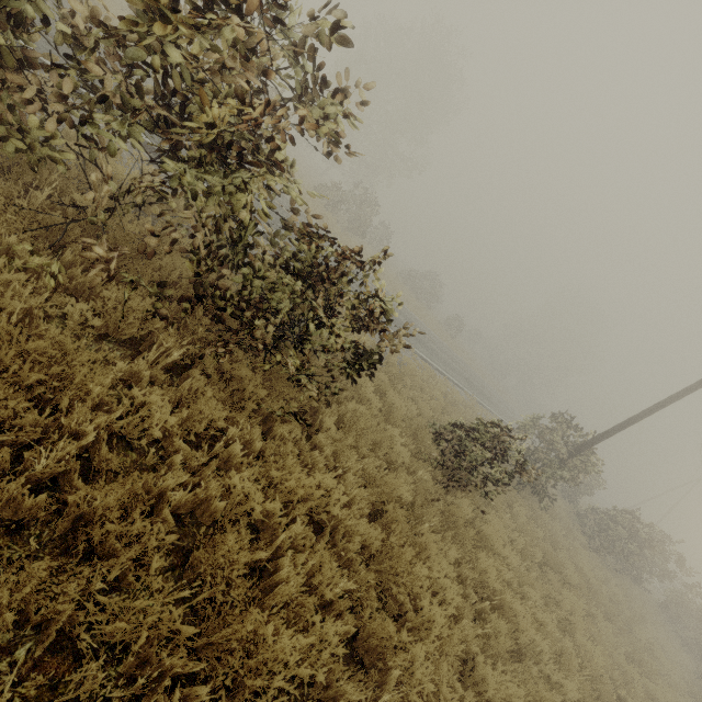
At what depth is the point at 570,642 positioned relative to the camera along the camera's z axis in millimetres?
7227

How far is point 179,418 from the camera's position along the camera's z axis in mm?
3412

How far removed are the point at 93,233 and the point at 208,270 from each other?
76.5 inches

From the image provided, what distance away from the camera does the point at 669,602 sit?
63.5 ft

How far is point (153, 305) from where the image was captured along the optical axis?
14.2 ft

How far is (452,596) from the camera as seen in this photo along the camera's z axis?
183 inches

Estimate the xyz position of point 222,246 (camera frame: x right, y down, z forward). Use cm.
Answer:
(-175, -142, 477)

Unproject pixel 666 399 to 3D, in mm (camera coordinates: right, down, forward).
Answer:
(10802, 1672, 12023)

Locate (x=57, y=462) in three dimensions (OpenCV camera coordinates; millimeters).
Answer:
(-2096, 795, 2508)

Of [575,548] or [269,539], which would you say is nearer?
[269,539]

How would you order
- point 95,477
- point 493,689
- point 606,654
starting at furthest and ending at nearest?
point 606,654
point 493,689
point 95,477

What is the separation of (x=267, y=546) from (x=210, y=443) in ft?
4.05

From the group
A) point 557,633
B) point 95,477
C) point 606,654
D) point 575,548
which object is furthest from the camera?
point 575,548

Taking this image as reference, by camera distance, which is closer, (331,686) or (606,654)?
(331,686)

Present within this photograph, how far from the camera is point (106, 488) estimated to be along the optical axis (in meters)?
2.36

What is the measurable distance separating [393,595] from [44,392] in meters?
4.36

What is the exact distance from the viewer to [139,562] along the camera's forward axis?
2414mm

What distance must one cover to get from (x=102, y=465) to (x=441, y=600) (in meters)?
4.89

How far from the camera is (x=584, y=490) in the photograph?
20.8 metres

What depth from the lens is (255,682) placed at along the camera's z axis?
227cm

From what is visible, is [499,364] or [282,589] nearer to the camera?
[282,589]

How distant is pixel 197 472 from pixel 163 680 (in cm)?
164
